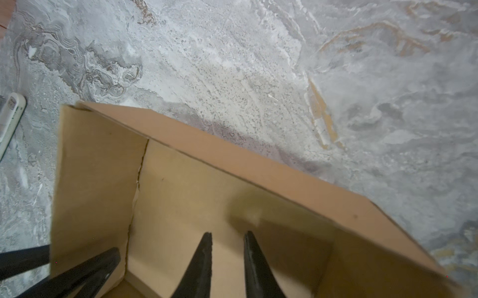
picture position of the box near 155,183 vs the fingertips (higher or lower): higher
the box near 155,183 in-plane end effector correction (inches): left by 2.4 and up by 0.0
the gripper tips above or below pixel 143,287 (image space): above
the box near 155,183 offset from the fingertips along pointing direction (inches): 1.9
